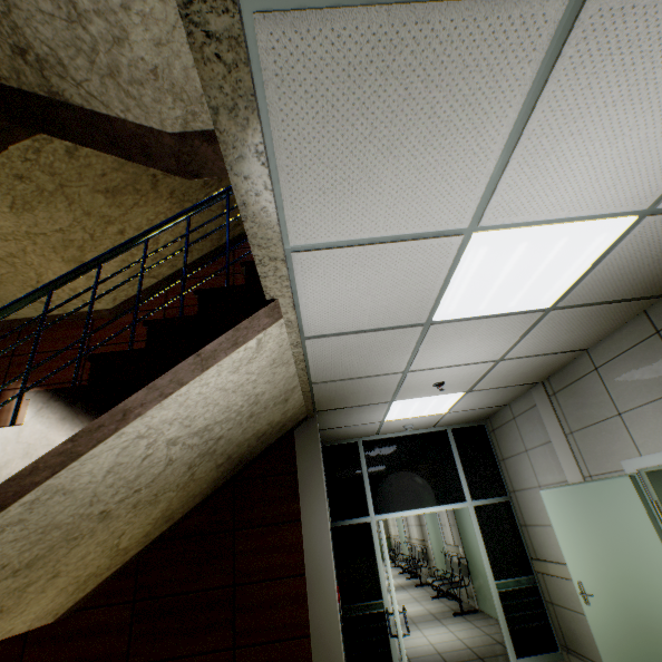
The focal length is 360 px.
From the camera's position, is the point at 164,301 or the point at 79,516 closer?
the point at 79,516

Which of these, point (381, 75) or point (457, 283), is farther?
point (457, 283)

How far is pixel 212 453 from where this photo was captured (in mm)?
3078

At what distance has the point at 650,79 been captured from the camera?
1.32 m

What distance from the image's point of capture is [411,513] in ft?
18.6

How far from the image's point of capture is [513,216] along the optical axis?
1861mm

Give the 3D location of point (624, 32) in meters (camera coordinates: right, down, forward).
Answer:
(0.96, -0.98, 1.17)

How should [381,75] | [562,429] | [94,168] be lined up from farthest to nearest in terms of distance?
[562,429], [94,168], [381,75]

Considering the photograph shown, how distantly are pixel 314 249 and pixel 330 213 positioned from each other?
0.26 m

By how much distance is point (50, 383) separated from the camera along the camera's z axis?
4708 mm

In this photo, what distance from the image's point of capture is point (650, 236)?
2167 millimetres

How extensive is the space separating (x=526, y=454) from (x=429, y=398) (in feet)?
6.27

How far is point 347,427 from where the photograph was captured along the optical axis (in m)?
5.45

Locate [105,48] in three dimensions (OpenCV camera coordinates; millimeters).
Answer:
(-795, -995, 1272)

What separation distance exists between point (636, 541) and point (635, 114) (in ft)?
12.4

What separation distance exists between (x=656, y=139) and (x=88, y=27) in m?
2.28

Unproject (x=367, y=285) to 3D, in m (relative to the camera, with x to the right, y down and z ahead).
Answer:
(0.23, -0.28, 2.24)

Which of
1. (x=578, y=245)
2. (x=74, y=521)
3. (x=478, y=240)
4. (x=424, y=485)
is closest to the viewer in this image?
(x=478, y=240)

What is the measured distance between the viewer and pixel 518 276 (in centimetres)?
237

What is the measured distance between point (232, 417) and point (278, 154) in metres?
2.07

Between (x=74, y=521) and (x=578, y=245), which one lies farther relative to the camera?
(x=74, y=521)

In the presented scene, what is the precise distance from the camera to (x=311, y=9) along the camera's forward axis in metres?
1.02

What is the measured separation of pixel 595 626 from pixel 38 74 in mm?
6400
